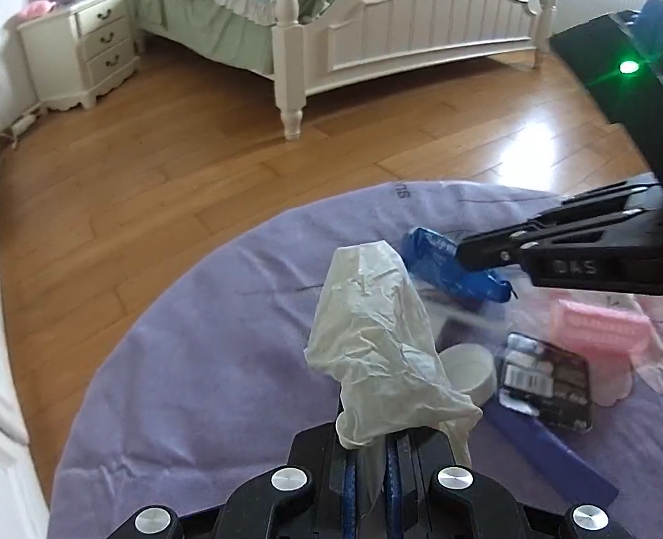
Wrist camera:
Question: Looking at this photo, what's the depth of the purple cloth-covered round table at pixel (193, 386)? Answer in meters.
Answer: The depth is 0.226 meters.

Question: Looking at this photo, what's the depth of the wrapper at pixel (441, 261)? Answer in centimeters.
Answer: It's about 25.4 centimeters away.

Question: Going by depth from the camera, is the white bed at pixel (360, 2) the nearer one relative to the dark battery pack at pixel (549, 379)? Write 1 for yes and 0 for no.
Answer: 0

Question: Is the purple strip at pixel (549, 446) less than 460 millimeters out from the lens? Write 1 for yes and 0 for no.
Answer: 1

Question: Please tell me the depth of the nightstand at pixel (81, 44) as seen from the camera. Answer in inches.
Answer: The nightstand at pixel (81, 44) sits about 68.4 inches away.

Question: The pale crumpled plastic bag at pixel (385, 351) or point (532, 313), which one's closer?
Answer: The pale crumpled plastic bag at pixel (385, 351) is closer to the camera.

